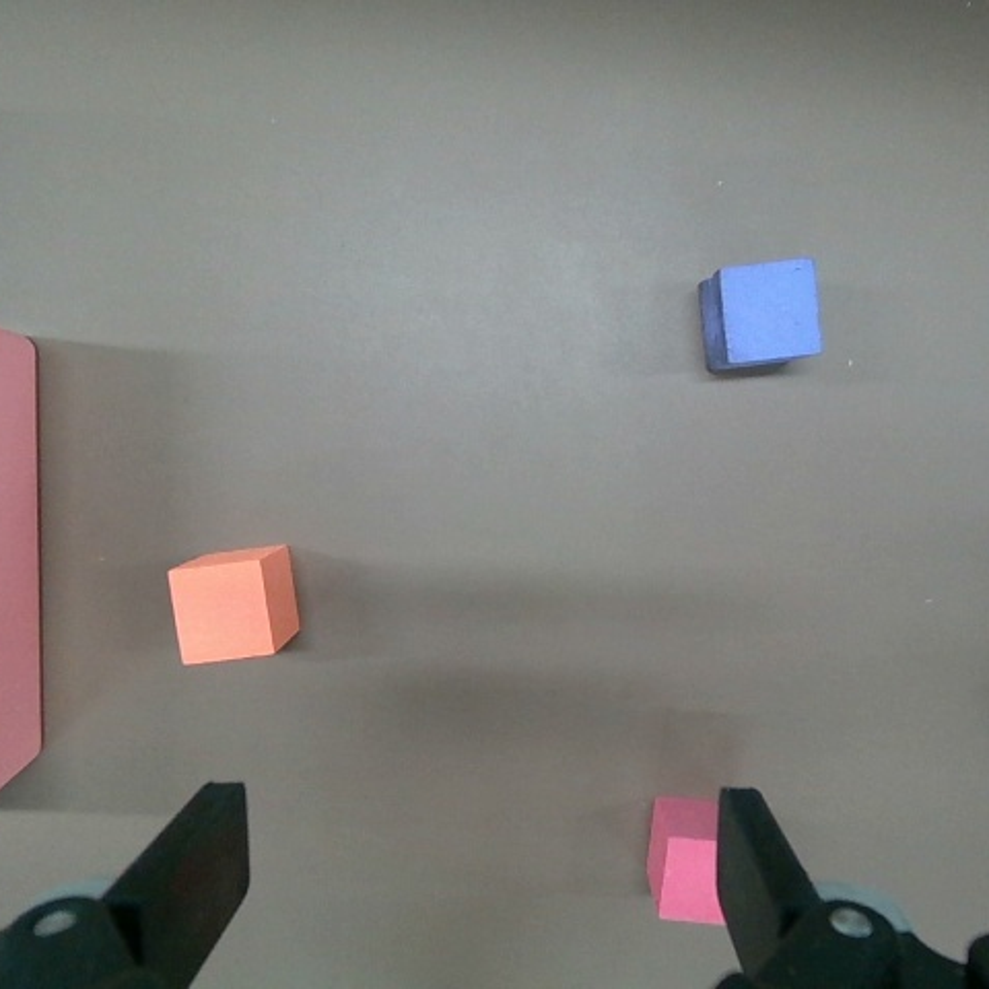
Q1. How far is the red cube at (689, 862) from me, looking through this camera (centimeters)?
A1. 52 cm, roughly.

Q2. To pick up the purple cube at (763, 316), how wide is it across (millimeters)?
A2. 75 mm, roughly.

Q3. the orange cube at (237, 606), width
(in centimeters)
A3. Best guess: 8 cm.

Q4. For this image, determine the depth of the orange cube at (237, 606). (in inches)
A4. Approximately 20 in.

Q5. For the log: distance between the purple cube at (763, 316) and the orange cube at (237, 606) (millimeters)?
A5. Somewhere around 370 mm.

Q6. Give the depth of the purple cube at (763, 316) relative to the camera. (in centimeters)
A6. 48 cm.

